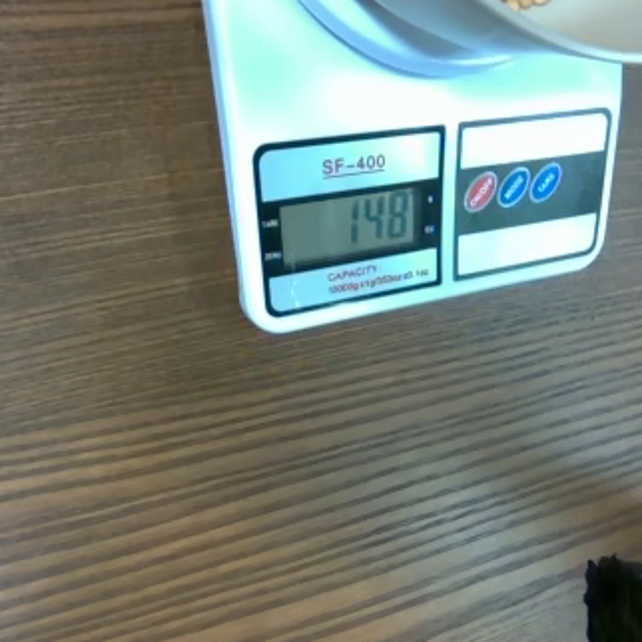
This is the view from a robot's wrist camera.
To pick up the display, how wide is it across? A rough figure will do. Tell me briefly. The breadth of the display is about 19 mm.
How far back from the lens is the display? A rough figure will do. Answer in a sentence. The distance between the camera and the display comes out to 212 mm.
